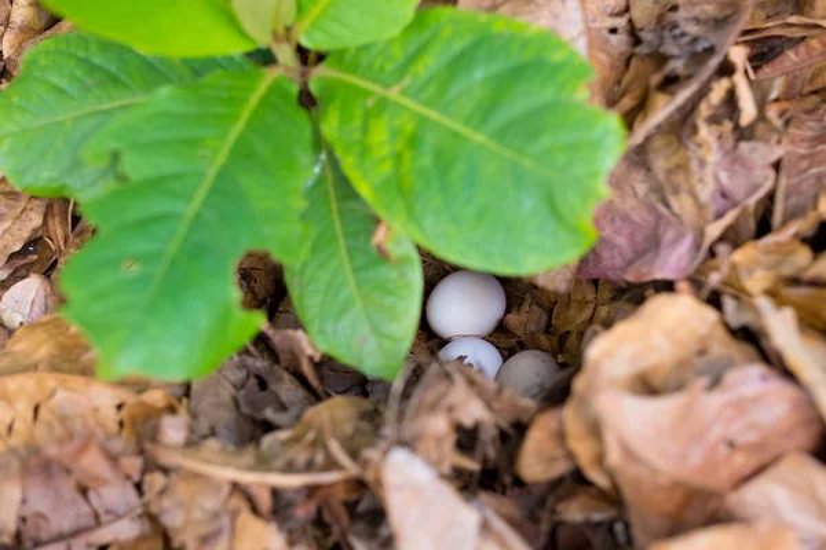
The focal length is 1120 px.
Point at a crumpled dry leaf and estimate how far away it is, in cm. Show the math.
Location: (679, 415)
Opposite edges: (566, 421), (814, 410)
Size in the image = √((814 − 566)² + (421 − 410)²) = 248 px
Real size ≈ 6.6 cm
Depth = focal length × real size ÷ size in the image = 1120 × 6.6 ÷ 248 = 29.8 cm
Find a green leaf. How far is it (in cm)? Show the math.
Location: (189, 223)
Opposite edges: (114, 374), (263, 69)
Size in the image = √((263 − 114)² + (374 − 69)²) = 339 px
Real size ≈ 9.5 cm
Depth = focal length × real size ÷ size in the image = 1120 × 9.5 ÷ 339 = 31.4 cm
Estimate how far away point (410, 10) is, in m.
0.340
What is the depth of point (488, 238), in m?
0.319
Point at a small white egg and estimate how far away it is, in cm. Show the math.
Location: (466, 304)
Opposite edges: (427, 316), (504, 293)
Size in the image = √((504 − 427)² + (316 − 293)²) = 80 px
Real size ≈ 2.9 cm
Depth = focal length × real size ÷ size in the image = 1120 × 2.9 ÷ 80 = 40.6 cm
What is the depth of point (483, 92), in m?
0.328
